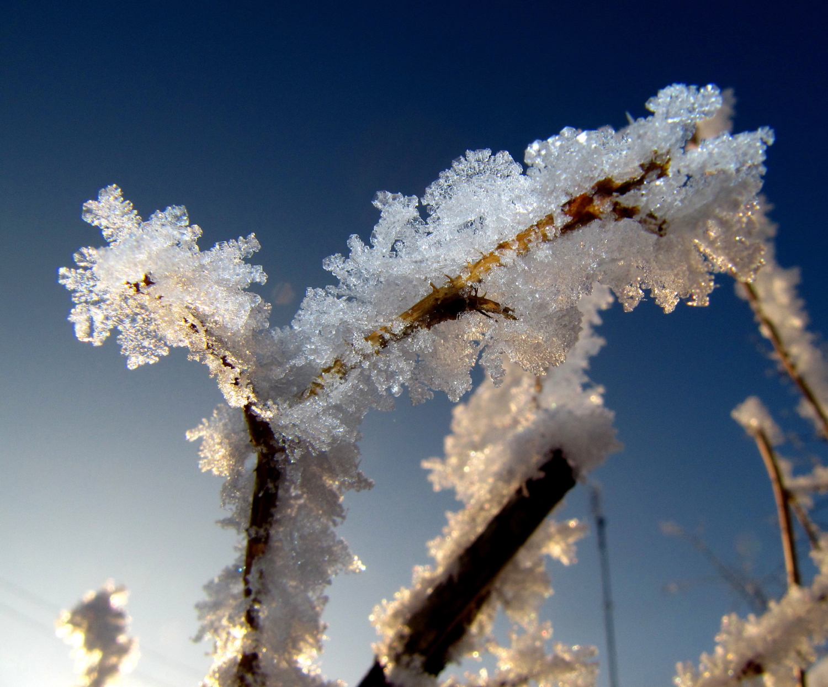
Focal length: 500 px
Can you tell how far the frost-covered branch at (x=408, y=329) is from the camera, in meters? 0.046 m.
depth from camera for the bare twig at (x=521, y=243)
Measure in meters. 0.044 m.
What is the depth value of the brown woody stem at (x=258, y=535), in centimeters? 5.3 cm.
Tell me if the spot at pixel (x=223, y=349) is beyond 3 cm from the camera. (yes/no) Yes.
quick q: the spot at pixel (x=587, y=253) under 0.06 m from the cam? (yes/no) Yes.
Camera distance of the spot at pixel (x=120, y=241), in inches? 1.7 in.
